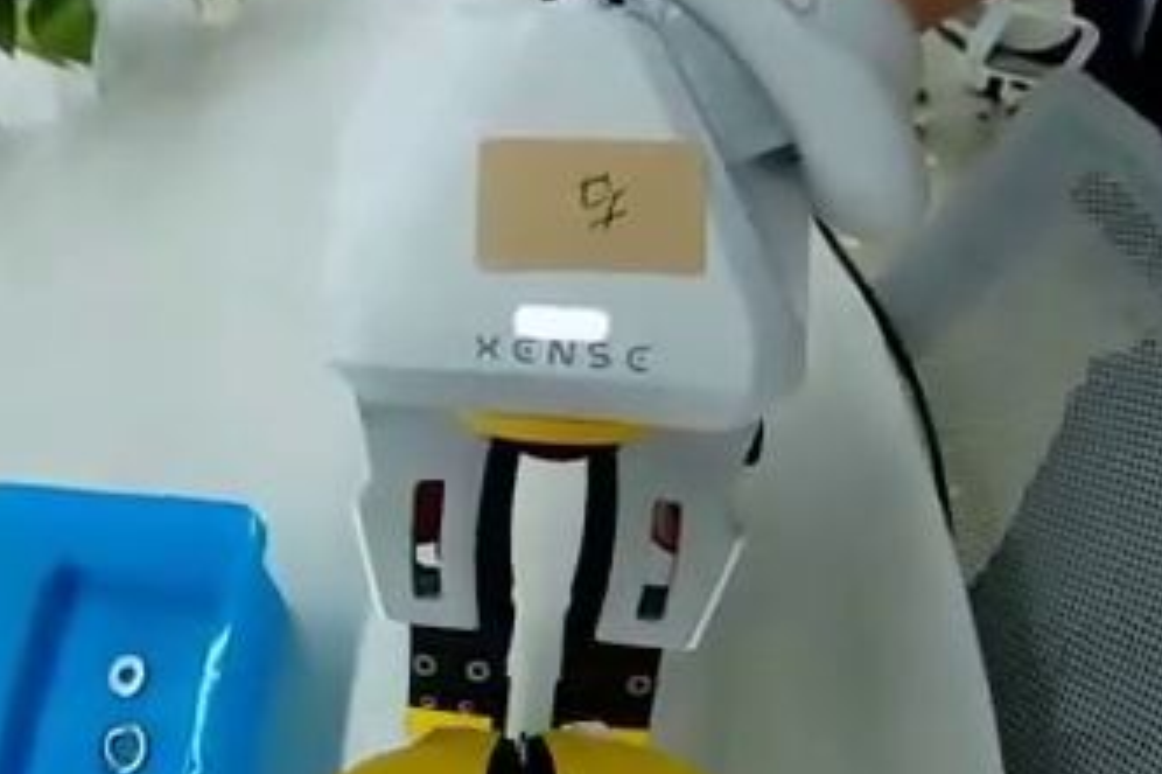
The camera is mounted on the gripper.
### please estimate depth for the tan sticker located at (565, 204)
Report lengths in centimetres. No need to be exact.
8

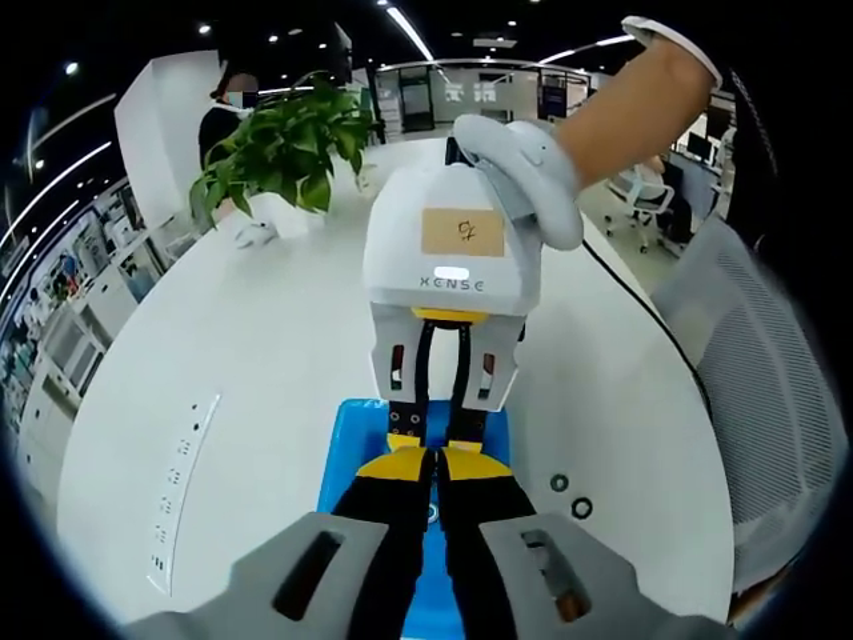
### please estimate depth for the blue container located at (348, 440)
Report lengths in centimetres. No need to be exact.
19

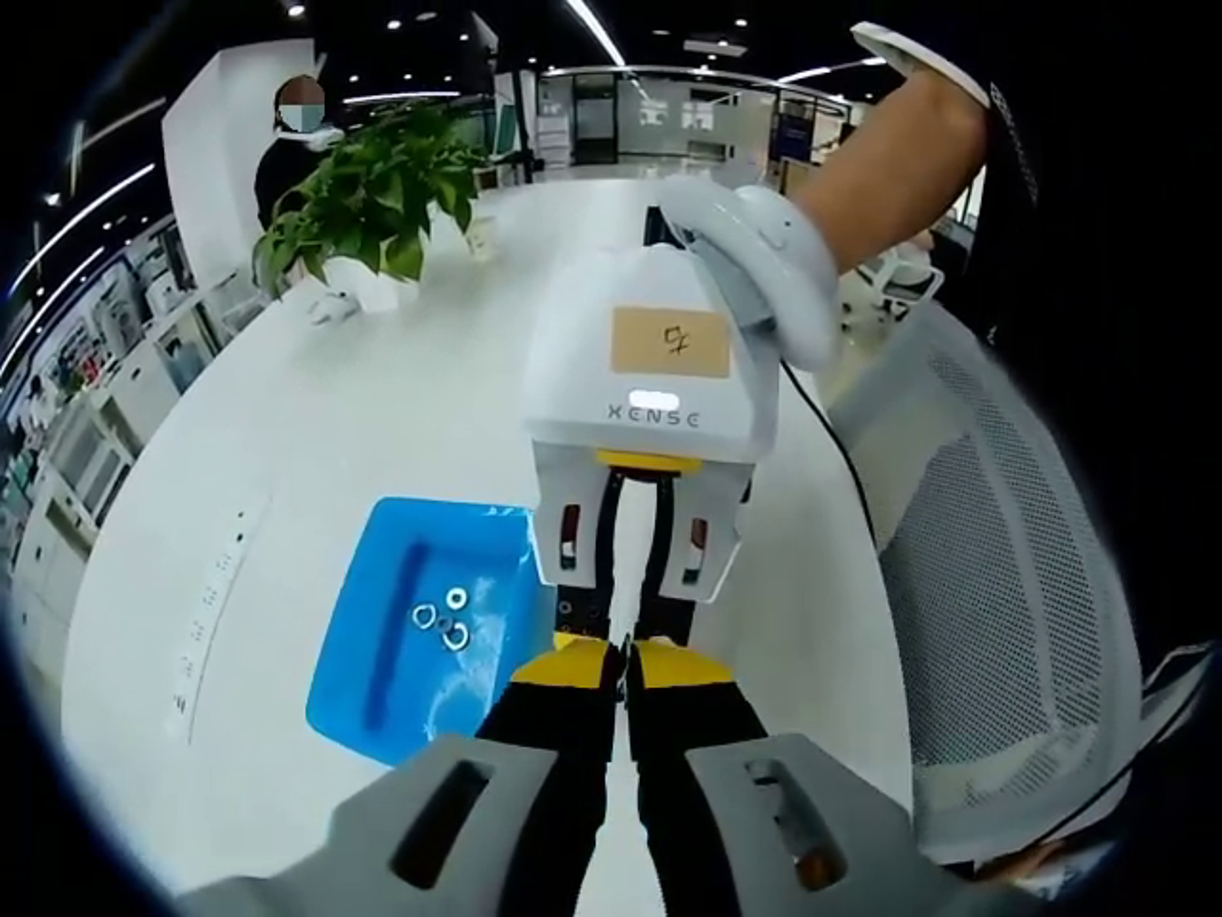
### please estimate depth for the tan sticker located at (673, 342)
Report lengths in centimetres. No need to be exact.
8

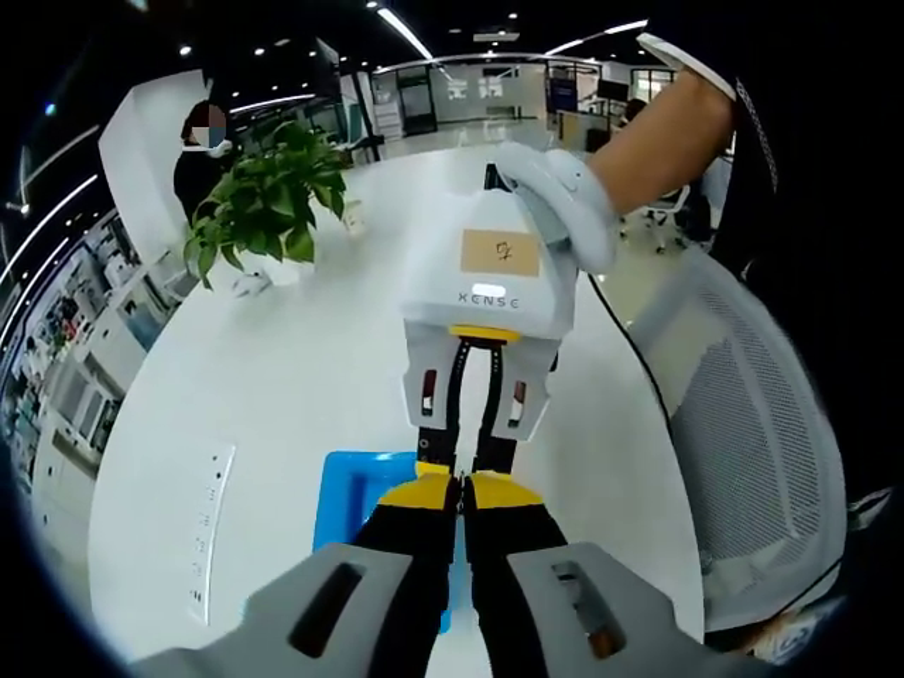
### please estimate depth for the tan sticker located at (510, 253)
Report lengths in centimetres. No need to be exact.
9

